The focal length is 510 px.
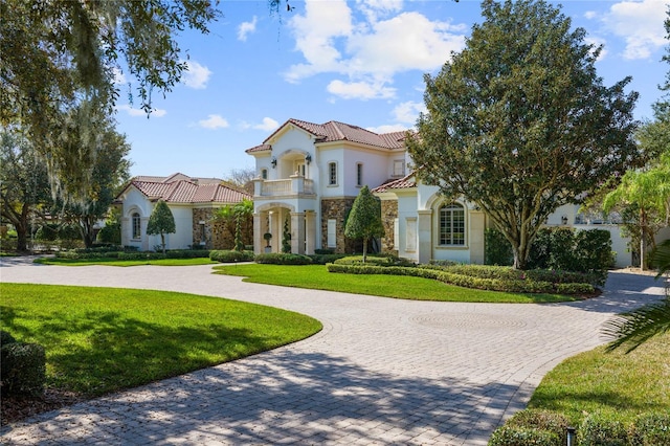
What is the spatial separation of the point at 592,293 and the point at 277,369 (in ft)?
39.6

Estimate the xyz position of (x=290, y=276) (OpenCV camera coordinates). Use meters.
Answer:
(-1.84, 2.23, 21.30)

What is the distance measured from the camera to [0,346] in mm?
6105

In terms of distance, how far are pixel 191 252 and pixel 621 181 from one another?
26505 mm

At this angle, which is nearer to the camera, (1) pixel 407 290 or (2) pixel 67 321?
(2) pixel 67 321

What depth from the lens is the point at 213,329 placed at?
33.6 ft

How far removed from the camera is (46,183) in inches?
1419

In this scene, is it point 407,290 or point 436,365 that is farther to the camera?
point 407,290

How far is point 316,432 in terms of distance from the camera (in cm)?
525

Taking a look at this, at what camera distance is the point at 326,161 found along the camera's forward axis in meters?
31.9

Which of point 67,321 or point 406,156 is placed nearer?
point 67,321

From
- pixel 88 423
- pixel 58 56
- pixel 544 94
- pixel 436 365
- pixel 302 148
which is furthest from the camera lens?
pixel 302 148

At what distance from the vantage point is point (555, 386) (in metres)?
6.58

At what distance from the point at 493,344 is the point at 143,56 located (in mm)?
7880

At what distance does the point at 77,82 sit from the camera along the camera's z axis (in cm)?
800

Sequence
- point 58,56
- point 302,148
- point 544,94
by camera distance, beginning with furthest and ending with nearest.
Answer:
point 302,148 → point 544,94 → point 58,56

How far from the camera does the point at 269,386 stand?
689 cm

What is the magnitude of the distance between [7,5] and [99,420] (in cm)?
711

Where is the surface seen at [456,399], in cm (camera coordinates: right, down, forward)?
(149, 216, 631)

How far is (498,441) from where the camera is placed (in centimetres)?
418

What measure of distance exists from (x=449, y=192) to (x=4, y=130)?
13.3 metres

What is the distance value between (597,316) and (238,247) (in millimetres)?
23341

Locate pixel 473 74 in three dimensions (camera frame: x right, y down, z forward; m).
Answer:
(4.64, -4.95, 17.22)
